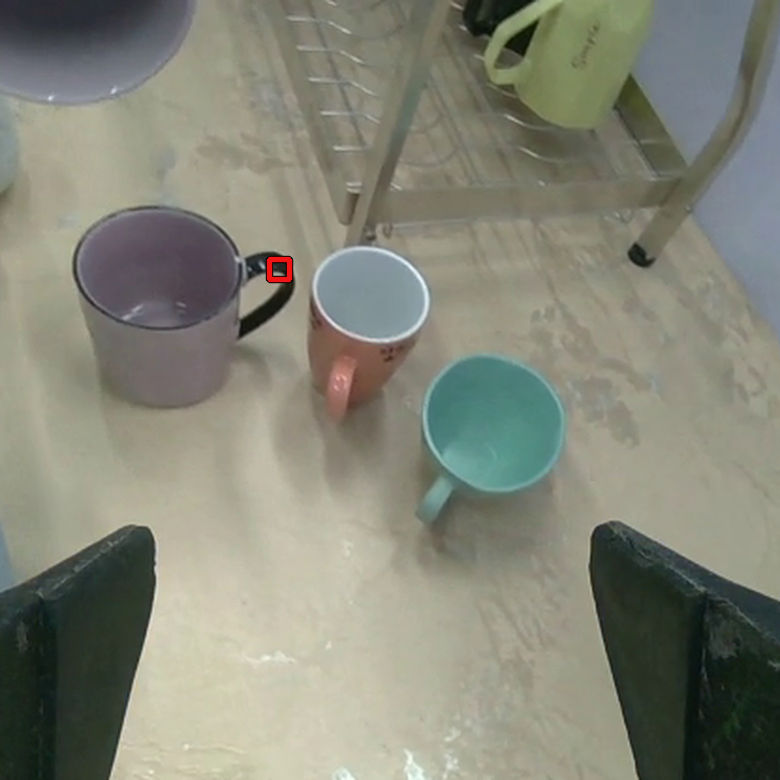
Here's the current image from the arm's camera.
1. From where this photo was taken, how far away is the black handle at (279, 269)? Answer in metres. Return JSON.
{"estimate_m": 0.432}
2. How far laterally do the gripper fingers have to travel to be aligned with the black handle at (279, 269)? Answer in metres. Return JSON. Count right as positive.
{"right_m": -0.056}
